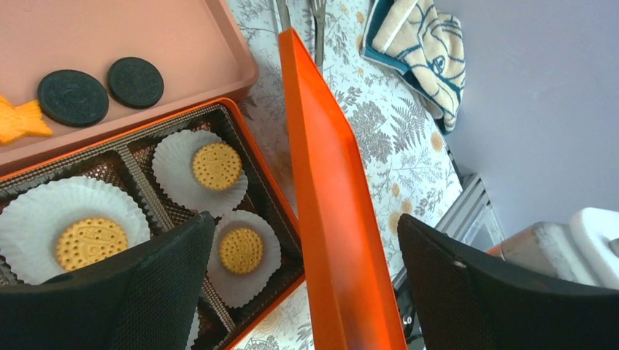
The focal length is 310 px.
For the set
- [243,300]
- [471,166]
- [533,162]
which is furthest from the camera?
[471,166]

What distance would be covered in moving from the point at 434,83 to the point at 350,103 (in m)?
0.19

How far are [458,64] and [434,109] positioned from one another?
0.10 meters

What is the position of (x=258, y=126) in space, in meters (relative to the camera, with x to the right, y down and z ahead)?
(-0.064, -0.063, 0.384)

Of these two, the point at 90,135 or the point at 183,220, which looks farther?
the point at 183,220

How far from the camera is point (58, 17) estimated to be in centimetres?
26.0

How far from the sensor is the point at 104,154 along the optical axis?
24.6 cm

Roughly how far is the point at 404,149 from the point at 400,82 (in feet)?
0.42

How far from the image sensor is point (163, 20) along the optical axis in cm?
31.4

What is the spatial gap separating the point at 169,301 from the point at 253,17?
1.294ft

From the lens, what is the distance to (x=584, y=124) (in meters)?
0.55

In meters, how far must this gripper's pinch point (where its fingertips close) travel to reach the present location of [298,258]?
0.21

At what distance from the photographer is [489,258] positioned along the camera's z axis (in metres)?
0.09

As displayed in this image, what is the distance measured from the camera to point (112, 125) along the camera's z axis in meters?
0.25

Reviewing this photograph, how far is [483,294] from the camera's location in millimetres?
75

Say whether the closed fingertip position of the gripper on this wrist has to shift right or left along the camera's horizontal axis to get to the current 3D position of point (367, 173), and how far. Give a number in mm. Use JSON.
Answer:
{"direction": "right", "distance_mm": 90}

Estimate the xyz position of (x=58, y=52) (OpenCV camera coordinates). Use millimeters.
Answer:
(-209, -105, 257)

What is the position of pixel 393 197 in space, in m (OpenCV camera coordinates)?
(0.137, 0.031, 0.519)

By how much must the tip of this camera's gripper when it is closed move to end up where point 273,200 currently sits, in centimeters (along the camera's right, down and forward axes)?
(-3.7, 0.5, 17.8)

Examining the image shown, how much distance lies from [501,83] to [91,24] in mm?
649

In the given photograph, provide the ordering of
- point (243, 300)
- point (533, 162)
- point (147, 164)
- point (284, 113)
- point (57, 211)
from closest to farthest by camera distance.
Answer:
1. point (57, 211)
2. point (147, 164)
3. point (243, 300)
4. point (284, 113)
5. point (533, 162)

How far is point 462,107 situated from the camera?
0.67m

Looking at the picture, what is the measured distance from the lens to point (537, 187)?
0.64m

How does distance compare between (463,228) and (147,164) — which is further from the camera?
(463,228)

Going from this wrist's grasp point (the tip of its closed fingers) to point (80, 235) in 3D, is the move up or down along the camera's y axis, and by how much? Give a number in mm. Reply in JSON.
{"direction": "down", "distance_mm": 27}

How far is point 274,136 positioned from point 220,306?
0.21 meters

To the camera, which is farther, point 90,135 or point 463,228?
point 463,228
